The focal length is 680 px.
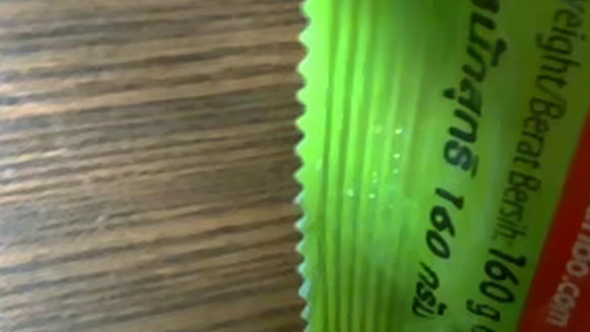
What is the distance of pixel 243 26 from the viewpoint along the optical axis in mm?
69

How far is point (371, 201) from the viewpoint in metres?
0.074

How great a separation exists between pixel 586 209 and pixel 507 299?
0.014 metres

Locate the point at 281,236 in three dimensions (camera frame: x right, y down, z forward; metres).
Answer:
(-0.001, 0.008, 0.081)

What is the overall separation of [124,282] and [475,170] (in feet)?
0.134

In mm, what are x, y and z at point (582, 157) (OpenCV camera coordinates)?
(30, -1, 68)

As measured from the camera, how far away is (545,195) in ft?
0.230

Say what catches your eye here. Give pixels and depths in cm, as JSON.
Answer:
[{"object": "bag", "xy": [394, 151], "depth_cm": 7.1}]

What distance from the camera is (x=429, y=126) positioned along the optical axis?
7.0 cm

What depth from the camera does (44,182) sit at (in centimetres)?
7.3

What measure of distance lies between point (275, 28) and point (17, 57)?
0.076 feet

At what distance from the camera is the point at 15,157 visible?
7.2 cm

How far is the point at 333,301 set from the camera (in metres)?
0.081

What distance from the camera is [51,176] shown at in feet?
0.241
